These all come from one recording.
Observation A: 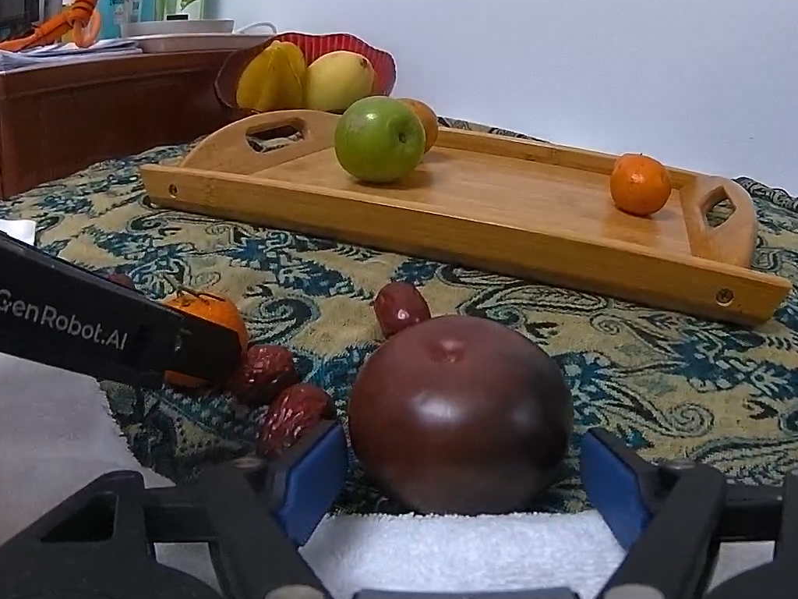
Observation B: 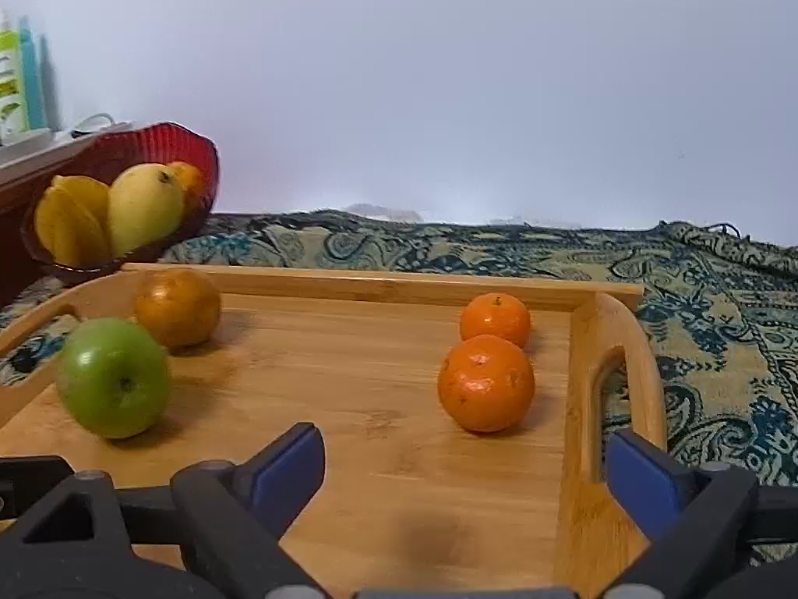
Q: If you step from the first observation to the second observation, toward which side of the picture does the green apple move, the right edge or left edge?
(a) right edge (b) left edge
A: b
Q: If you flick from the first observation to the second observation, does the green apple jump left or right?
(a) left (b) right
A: a
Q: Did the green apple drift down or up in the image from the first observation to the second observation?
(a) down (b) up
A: a
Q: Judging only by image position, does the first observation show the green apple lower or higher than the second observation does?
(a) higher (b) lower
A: a
